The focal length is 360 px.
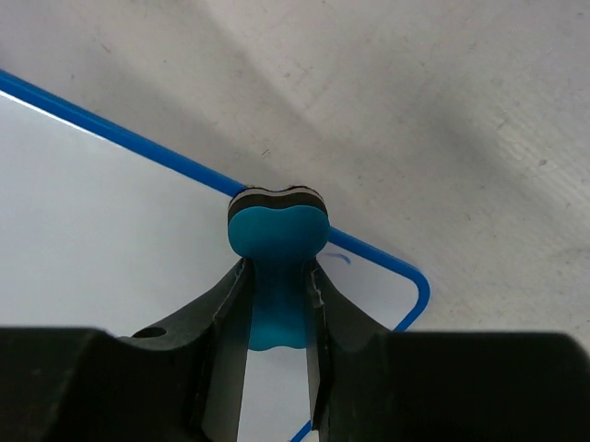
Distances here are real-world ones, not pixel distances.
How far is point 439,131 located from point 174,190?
169 mm

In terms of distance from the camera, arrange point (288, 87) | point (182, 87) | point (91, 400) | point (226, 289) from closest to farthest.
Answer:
point (91, 400), point (226, 289), point (288, 87), point (182, 87)

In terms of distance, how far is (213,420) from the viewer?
0.246 feet

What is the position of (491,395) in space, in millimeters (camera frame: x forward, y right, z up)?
(30, 17, -14)

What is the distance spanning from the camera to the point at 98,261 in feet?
0.956

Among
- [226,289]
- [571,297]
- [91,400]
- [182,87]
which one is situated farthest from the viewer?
[182,87]

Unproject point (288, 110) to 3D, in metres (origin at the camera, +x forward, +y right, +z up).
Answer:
(0.202, -0.004, 0.065)

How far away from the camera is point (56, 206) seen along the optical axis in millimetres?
301

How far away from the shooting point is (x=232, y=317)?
0.095 meters

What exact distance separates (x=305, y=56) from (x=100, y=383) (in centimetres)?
19.1

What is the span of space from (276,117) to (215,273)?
0.110 m

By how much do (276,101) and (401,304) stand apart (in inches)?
5.21

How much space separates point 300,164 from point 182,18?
0.118 metres

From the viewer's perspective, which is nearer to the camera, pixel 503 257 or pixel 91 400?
pixel 91 400

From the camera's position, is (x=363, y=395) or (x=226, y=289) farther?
(x=226, y=289)

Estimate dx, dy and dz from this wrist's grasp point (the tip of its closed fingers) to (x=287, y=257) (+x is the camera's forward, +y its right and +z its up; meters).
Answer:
(-0.010, 0.003, 0.005)

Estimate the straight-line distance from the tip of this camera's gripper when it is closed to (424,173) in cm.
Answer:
8.8

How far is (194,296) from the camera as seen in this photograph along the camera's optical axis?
25.5cm

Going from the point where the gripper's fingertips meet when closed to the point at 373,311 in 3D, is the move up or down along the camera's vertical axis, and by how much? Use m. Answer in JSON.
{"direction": "down", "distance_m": 0.031}

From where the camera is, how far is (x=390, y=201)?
18.8cm

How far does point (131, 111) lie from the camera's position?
0.813 ft

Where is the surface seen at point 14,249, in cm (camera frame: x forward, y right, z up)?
(33.7, -26.5, -2.1)

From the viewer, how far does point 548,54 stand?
0.151 meters

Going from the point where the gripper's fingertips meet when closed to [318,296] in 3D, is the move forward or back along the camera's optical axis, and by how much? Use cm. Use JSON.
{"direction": "back", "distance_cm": 4.7}

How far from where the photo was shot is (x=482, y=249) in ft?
0.573

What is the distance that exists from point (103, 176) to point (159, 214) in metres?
0.059
